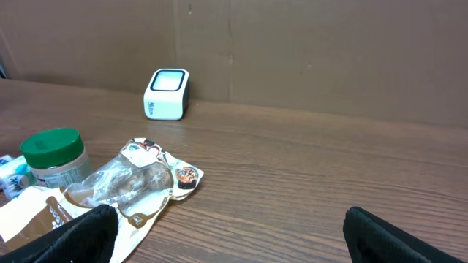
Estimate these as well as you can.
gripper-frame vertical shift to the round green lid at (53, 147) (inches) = down by 2.9
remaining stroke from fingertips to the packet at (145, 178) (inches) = 7.8
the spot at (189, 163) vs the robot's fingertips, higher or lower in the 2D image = higher
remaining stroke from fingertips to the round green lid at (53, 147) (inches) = 7.5
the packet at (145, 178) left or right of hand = left
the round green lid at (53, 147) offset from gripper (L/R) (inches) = left by 9.1
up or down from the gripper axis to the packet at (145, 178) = down
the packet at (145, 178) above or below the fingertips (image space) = above
